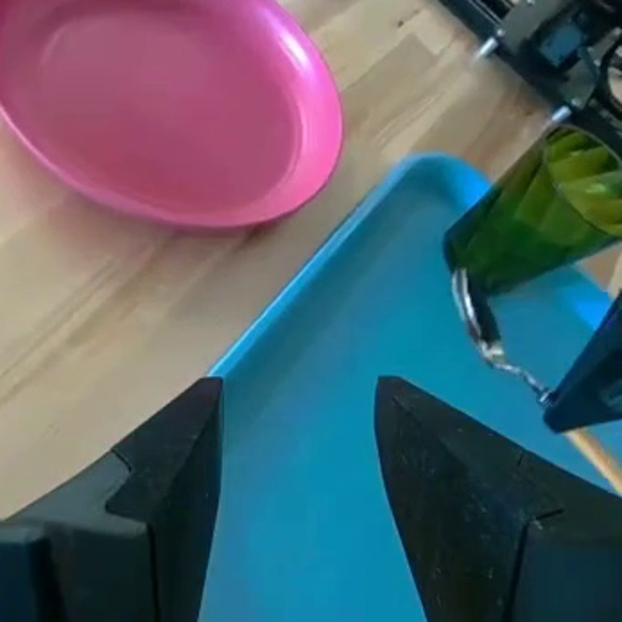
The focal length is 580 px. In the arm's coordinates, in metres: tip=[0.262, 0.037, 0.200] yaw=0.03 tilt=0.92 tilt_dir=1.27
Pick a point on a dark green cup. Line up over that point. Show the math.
Dark green cup: pixel (558, 210)
Spot straight below the gripper: (105, 540)
Offset right in the image ~ 0.245 m
Offset up in the image ~ 0.196 m
Image right, in the arm's axes = (cos(yaw), sin(yaw)) = (cos(0.03), sin(0.03)) = (1.000, 0.030)
Image up, in the arm's axes = (-sin(yaw), cos(yaw)) = (-0.030, 1.000)
Move = offset right * image right + offset up * image up = 0.245 * (1.000, 0.030) + 0.196 * (-0.030, 1.000) = (0.239, 0.203) m
New position = tip + move = (0.262, 0.037) + (0.239, 0.203) = (0.501, 0.240) m
Distance to move = sqrt(0.239**2 + 0.203**2) = 0.314 m
Already lined up (within 0.02 m)? 0.314 >= 0.02, so no
